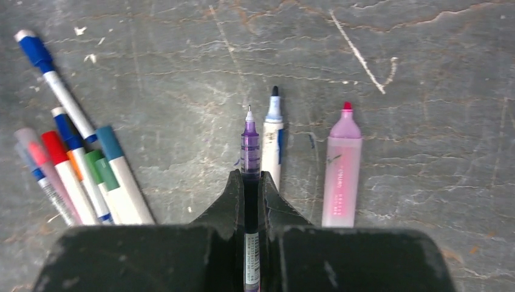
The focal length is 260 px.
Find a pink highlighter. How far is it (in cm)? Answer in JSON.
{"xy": [344, 140], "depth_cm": 18.5}
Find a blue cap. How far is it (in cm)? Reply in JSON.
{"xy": [112, 148], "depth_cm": 23.5}
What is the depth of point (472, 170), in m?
0.183
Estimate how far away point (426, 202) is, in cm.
19.4
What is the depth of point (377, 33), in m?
0.178
